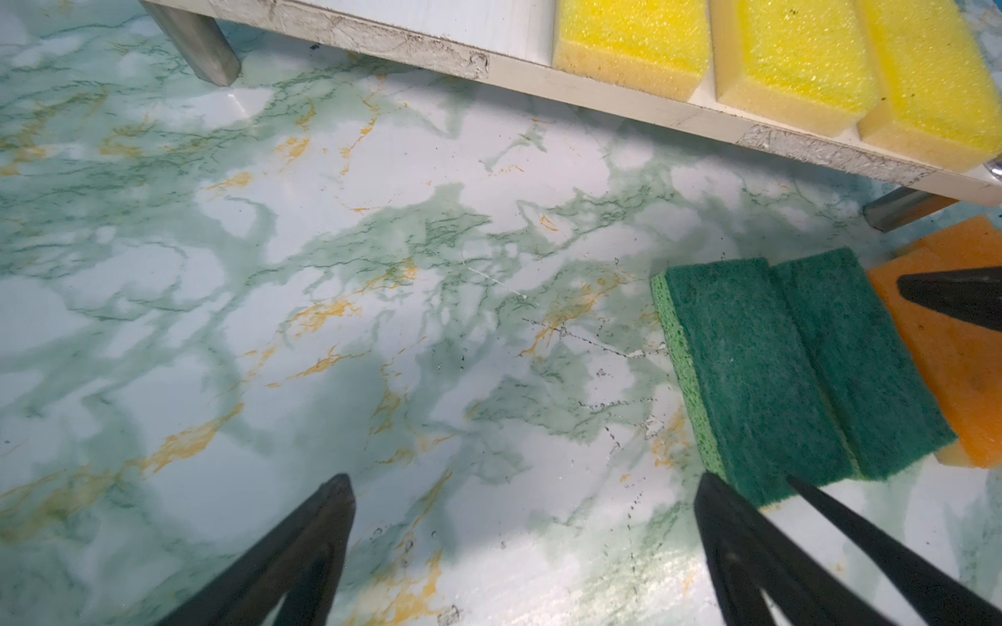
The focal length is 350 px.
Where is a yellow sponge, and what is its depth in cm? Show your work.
Position in the image: (638, 44)
Edges: (554, 50), (709, 50)
Apparent size = 709 − 554 = 155 px
True size ≈ 7.0 cm
Depth = focal length × true size ÷ apparent size = 350 × 7.0 ÷ 155 = 15.8 cm
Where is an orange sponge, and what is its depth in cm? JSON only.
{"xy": [927, 329], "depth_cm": 21.6}
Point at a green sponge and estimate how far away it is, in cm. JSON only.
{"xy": [892, 422], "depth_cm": 19.1}
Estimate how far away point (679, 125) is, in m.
0.184
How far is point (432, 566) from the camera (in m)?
0.148
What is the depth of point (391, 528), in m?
0.149
